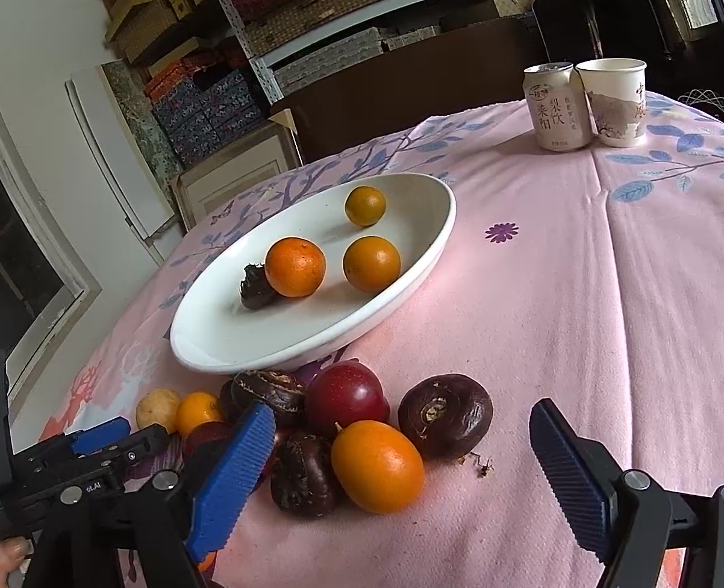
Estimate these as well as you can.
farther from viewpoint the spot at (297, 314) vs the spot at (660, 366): spot at (297, 314)
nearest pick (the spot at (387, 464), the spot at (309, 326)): spot at (387, 464)
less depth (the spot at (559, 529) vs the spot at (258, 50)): spot at (559, 529)
